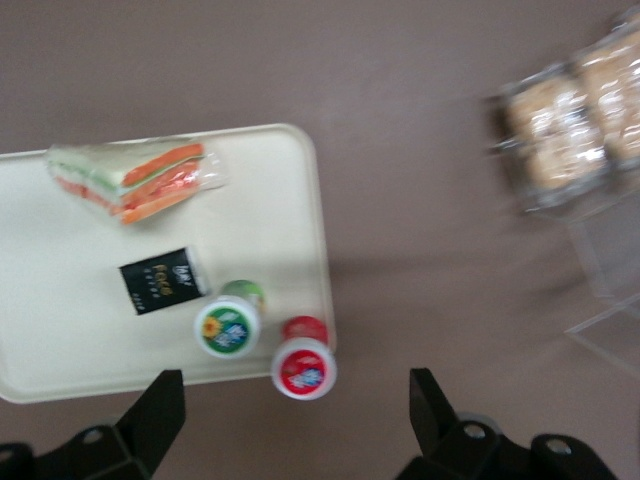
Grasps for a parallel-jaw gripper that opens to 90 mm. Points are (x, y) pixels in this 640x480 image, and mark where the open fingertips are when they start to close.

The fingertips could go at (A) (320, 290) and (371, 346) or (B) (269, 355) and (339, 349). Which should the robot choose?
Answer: B

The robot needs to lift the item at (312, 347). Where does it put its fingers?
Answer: [[265, 357], [344, 359]]

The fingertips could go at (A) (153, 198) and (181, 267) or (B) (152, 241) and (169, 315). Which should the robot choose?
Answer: B

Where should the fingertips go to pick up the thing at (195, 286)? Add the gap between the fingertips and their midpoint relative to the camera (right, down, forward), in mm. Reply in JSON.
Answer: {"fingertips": [[158, 242], [181, 310]], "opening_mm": 76, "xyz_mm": [-164, 39, 408]}

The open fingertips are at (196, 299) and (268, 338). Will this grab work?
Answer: Yes

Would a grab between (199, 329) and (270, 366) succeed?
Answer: No

